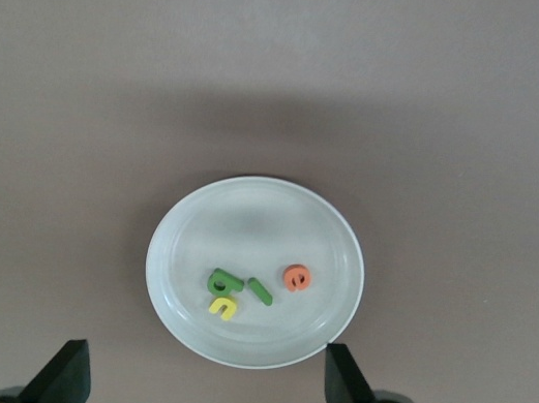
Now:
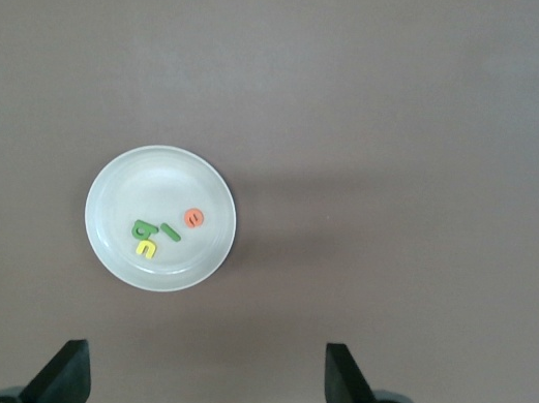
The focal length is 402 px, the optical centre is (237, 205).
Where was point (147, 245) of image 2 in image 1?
[225, 304]
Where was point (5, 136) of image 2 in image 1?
[43, 127]
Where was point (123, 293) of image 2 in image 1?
[181, 353]
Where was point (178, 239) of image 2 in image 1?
[269, 302]
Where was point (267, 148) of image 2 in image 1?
[425, 197]
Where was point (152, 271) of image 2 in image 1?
[227, 336]
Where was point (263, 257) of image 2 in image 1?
[381, 339]
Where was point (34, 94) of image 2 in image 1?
[90, 70]
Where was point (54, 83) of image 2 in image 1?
[122, 57]
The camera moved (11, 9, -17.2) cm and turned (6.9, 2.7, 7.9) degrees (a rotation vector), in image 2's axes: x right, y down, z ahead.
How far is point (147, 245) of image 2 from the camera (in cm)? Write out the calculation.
In image 1: (225, 304)
Lens distortion: small
With the camera's turn undone = (225, 304) rotated by (-6.9, -2.7, -7.9) degrees = (223, 359)
Shift in y = 359 - 245 = 114 px
Pixels from centre = 359 - 205 = 154 px
Depth = (focal length * move down - pixels from centre * move ahead) / shift = (402 * 9 - 154 * (-17.2)) / 114 = (3618 - (-2648.8)) / 114 = 6266.8 / 114 = 55.0 cm
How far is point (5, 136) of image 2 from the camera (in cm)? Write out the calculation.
In image 1: (43, 127)
Lens distortion: small
With the camera's turn undone = (43, 127) rotated by (-6.9, -2.7, -7.9) degrees = (16, 204)
Shift in y = 204 - 136 = 68 px
Pixels from centre = 204 - 205 = -1 px
Depth = (focal length * move down - pixels from centre * move ahead) / shift = (402 * 9 - (-1) * (-17.2)) / 68 = (3618 - 17.2) / 68 = 3600.8 / 68 = 53.0 cm
